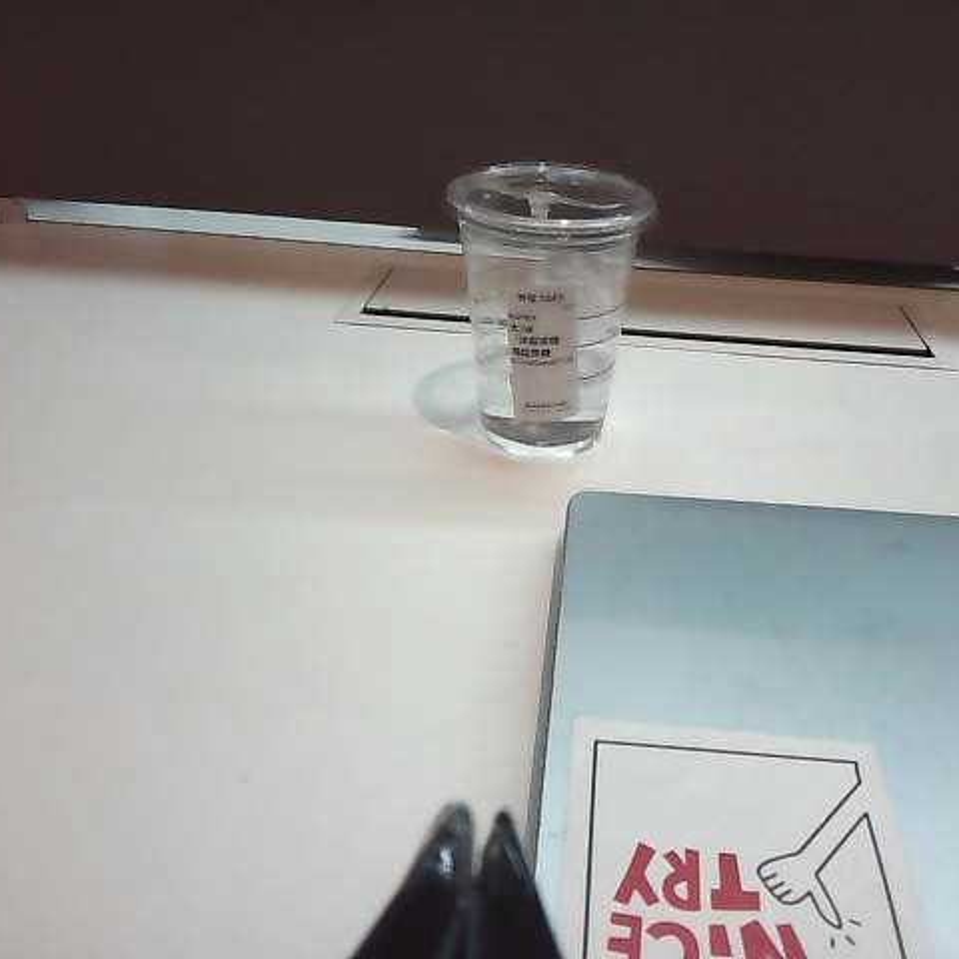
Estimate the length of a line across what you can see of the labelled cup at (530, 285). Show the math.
Real span ≈ 13.7 cm
Edges: (493, 440), (560, 165)
Span in the image = √((560 − 493)² + (440 − 165)²) = 283 px
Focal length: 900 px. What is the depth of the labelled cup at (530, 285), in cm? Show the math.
Distance = focal length × real span / span in the image = 900 × 13.7 / 283 = 43.6 cm
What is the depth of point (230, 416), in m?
0.471
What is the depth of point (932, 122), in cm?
62.5
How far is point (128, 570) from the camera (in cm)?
36.0
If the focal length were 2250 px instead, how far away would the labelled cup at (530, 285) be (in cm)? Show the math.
Distance = focal length × real span / span in the image = 2250 × 13.7 / 283 = 108.9 cm
